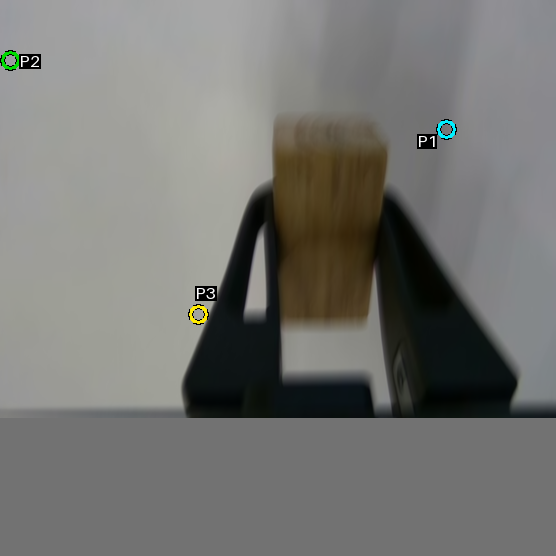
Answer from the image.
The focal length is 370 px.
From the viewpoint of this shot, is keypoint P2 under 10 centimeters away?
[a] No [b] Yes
a
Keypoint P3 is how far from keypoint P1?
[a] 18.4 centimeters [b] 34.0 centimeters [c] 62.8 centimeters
a
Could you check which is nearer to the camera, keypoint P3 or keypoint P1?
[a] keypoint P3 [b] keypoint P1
b
